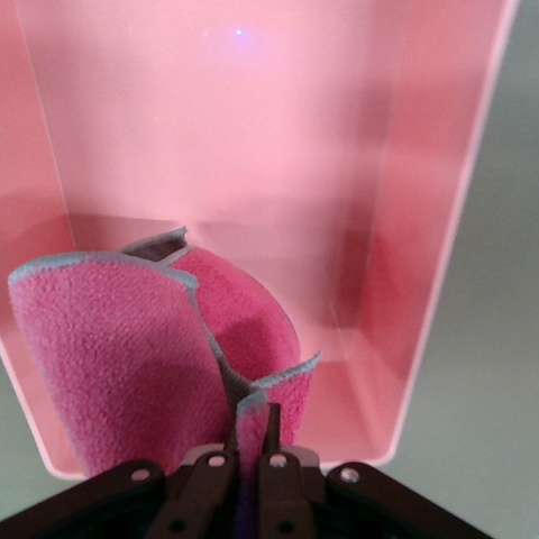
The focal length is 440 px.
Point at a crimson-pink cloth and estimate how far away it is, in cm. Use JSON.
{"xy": [153, 336], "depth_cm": 16.1}
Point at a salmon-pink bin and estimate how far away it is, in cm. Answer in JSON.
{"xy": [302, 131], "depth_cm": 28.5}
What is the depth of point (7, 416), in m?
0.399
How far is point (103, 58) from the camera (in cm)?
25.2
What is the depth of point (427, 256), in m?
0.244
